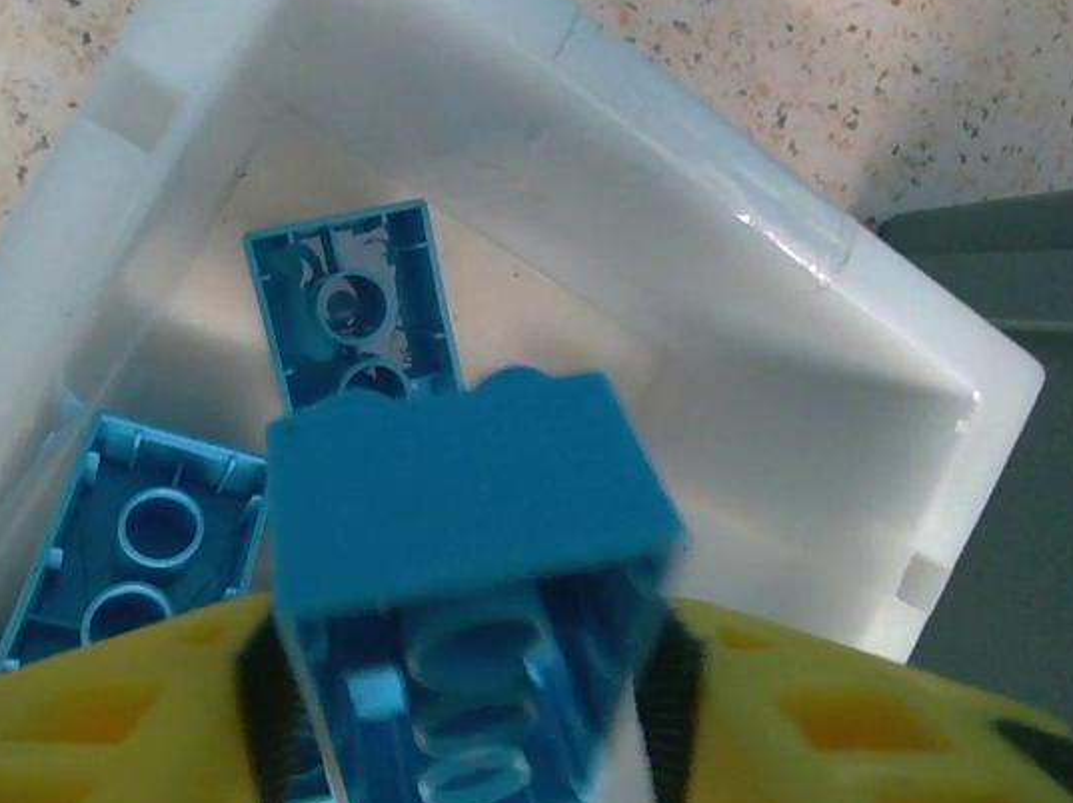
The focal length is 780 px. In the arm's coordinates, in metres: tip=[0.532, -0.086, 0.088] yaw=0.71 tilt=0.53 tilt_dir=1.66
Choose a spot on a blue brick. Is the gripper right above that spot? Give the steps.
Blue brick: pixel (154, 532)
Where the gripper would land: (470, 636)
Gap right in the image ~ -0.038 m
Gap up in the image ~ 0.004 m
Image right, in the arm's axes = (cos(yaw), sin(yaw)) = (cos(0.71), sin(0.71)) = (0.758, 0.652)
Image up, in the arm's axes = (-sin(yaw), cos(yaw)) = (-0.652, 0.758)
Move = gap right * image right + gap up * image up = -0.038 * (0.758, 0.652) + 0.004 * (-0.652, 0.758) = (-0.031, -0.022) m
New position = tip + move = (0.532, -0.086) + (-0.031, -0.022) = (0.501, -0.108) m
Length of the move = sqrt((-0.031)**2 + (-0.022)**2) = 0.038 m
Lined up (within 0.02 m)? 0.038 >= 0.02, so no
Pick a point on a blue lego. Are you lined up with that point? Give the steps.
Blue lego: pixel (346, 282)
Where the gripper would land: (470, 636)
Gap right in the image ~ -0.007 m
Gap up in the image ~ 0.044 m
Image right, in the arm's axes = (cos(yaw), sin(yaw)) = (cos(0.71), sin(0.71)) = (0.758, 0.652)
Image up, in the arm's axes = (-sin(yaw), cos(yaw)) = (-0.652, 0.758)
Move = gap right * image right + gap up * image up = -0.007 * (0.758, 0.652) + 0.044 * (-0.652, 0.758) = (-0.034, 0.029) m
New position = tip + move = (0.532, -0.086) + (-0.034, 0.029) = (0.498, -0.057) m
Length of the move = sqrt((-0.034)**2 + 0.029**2) = 0.045 m
Lined up (within 0.02 m)? 0.045 >= 0.02, so no
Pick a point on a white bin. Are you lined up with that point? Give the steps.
White bin: pixel (336, 50)
Where the gripper would land: (470, 636)
Gap right in the image ~ -0.012 m
Gap up in the image ~ 0.074 m
Image right, in the arm's axes = (cos(yaw), sin(yaw)) = (cos(0.71), sin(0.71)) = (0.758, 0.652)
Image up, in the arm's axes = (-sin(yaw), cos(yaw)) = (-0.652, 0.758)
Move = gap right * image right + gap up * image up = -0.012 * (0.758, 0.652) + 0.074 * (-0.652, 0.758) = (-0.057, 0.048) m
New position = tip + move = (0.532, -0.086) + (-0.057, 0.048) = (0.475, -0.038) m
Length of the move = sqrt((-0.057)**2 + 0.048**2) = 0.075 m
Lined up (within 0.02 m)? 0.075 >= 0.02, so no
